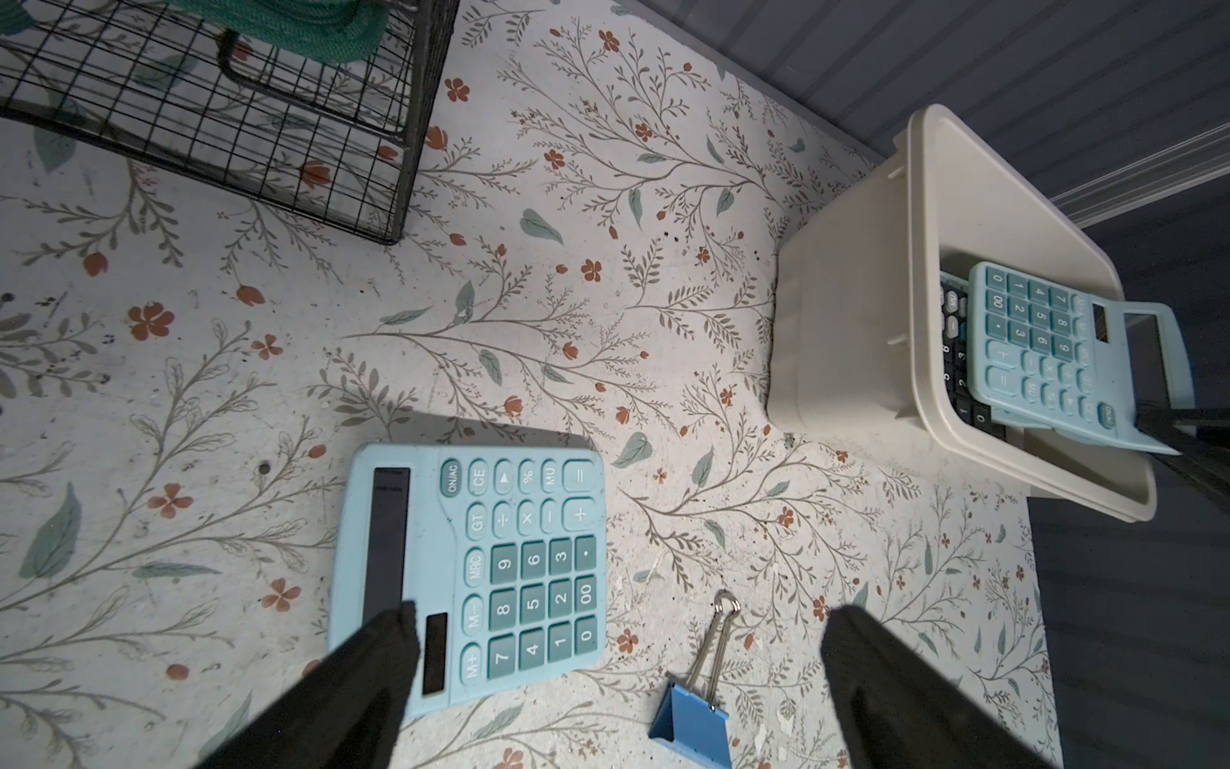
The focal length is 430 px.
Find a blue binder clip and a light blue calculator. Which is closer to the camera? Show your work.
Blue binder clip: at (689, 722), depth: about 27.0 cm
Light blue calculator: at (471, 532), depth: about 22.6 cm
Compare the depths: 22.6 < 27.0
Closer to the camera: light blue calculator
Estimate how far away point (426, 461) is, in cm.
21.9
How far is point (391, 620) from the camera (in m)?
0.088
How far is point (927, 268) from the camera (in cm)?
23.8
